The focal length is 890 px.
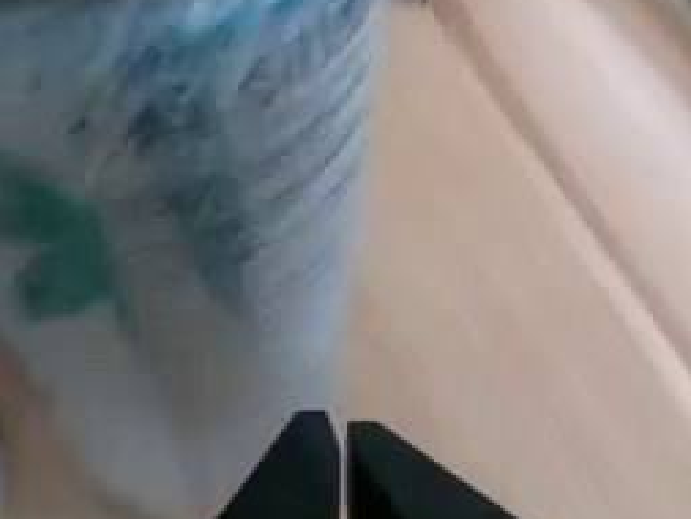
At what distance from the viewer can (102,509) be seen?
193 millimetres

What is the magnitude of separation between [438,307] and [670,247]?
0.106 meters

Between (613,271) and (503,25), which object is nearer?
(613,271)

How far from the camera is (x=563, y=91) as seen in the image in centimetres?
32.4

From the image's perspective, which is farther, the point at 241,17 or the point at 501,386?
the point at 501,386

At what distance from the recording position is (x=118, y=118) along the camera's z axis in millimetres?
83

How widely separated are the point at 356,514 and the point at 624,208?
23.3 centimetres

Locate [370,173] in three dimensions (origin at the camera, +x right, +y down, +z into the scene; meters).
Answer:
(0.006, -0.023, 0.245)

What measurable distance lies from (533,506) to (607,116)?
0.545 feet

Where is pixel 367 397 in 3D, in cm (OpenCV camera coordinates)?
(0.5, 3.3, 21.0)

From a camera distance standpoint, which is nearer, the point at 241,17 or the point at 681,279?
the point at 241,17

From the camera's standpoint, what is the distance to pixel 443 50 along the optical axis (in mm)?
271

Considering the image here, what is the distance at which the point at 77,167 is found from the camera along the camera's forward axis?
88 mm

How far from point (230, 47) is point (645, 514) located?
0.161 metres

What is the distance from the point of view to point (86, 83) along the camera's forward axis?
0.079m

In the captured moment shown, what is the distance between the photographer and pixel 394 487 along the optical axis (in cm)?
8.2

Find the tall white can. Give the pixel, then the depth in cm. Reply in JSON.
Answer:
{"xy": [69, 162], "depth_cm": 8.7}

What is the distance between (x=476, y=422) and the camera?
0.209 meters
